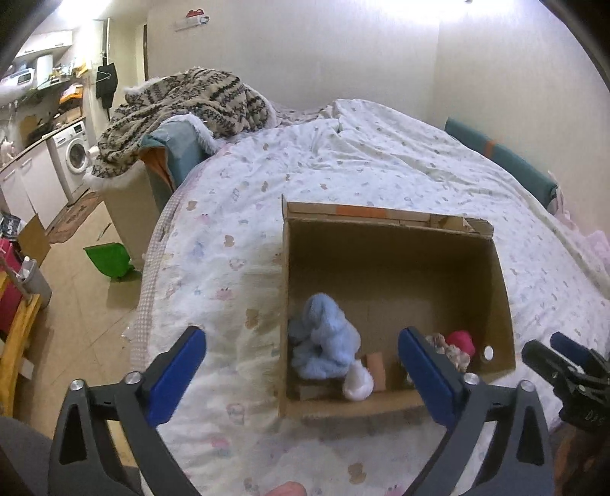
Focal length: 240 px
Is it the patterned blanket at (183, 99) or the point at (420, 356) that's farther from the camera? patterned blanket at (183, 99)
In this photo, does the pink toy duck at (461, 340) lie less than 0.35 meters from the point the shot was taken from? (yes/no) yes
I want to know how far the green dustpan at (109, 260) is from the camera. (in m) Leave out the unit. 0.809
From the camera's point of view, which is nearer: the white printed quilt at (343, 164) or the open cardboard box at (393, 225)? open cardboard box
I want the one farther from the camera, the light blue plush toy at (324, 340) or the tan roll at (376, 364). tan roll
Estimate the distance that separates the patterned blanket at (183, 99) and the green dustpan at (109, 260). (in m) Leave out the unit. 0.768
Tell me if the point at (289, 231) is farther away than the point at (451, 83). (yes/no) no
